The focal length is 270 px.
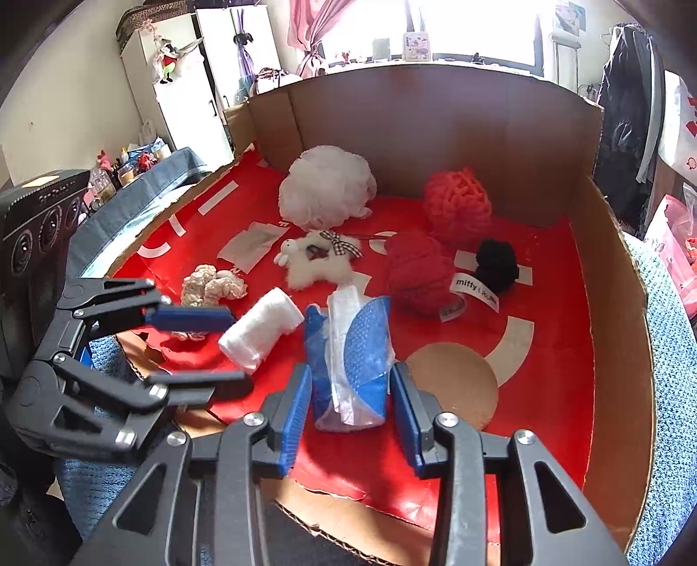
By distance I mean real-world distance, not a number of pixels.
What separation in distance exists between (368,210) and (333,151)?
0.210ft

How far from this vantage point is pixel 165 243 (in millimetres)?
222

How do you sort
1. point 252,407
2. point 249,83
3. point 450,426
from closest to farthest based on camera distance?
1. point 450,426
2. point 252,407
3. point 249,83

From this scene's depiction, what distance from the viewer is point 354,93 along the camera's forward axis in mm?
187

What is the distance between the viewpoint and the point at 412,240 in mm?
171

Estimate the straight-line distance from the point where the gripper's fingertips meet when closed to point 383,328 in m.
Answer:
0.029

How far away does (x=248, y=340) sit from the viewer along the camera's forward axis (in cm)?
14.0

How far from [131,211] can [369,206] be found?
1284mm

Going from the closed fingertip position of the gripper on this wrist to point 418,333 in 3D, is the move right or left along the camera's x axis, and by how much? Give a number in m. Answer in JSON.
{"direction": "right", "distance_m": 0.040}

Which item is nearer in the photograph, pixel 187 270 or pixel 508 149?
pixel 508 149

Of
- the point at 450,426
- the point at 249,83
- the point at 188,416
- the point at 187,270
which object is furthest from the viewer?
the point at 249,83

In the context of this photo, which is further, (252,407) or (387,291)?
(387,291)

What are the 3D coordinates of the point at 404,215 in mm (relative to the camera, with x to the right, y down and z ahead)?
(51, -81, 236)

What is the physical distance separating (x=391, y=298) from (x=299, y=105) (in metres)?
0.222

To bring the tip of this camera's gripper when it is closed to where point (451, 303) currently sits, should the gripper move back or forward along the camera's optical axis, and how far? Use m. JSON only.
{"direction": "forward", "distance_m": 0.019}

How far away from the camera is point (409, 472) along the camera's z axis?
10.5 cm

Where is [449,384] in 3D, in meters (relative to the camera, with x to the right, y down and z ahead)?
(0.049, 0.040, 0.121)

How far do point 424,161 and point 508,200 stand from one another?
0.085 metres

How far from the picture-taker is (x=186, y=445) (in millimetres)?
61

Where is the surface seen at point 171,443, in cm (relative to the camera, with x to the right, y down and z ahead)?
(-5.4, 4.3, 6.0)

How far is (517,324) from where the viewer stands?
0.147m

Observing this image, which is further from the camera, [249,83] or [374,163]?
[249,83]

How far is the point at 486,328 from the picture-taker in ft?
0.493

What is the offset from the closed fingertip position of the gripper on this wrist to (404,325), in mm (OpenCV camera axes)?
(32, -22, 32)

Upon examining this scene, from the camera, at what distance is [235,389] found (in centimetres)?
11.5

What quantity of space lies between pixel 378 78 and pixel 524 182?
154 millimetres

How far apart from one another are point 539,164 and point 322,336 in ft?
0.716
